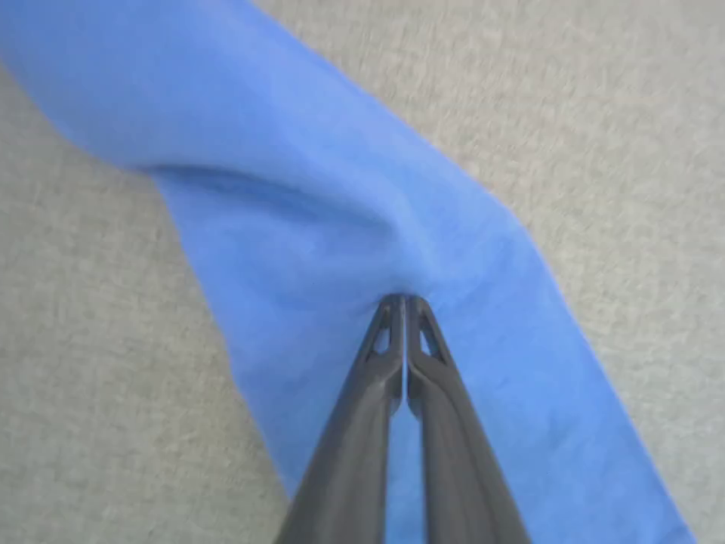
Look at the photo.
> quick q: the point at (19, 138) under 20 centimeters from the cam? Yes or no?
Yes.
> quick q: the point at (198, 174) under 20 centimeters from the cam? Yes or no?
Yes.
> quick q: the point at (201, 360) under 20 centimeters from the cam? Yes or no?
Yes.
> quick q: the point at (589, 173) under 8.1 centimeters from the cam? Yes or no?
No.
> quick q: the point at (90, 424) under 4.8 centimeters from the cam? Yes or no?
No.
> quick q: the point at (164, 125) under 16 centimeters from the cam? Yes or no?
Yes.
